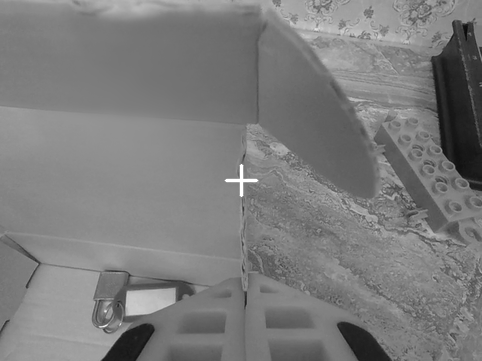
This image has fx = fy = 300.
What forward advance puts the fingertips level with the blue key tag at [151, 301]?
The blue key tag at [151, 301]: 5.3 cm.

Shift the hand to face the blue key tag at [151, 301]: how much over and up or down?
Correction is 5.2 cm to the left and 6.2 cm down.

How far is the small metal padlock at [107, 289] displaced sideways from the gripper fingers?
Close to 8.2 cm to the left.

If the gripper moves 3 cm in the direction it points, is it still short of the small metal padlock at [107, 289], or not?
Yes.

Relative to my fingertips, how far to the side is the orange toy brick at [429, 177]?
Probably 13.8 cm to the right.

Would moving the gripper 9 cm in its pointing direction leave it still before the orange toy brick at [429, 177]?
Yes.

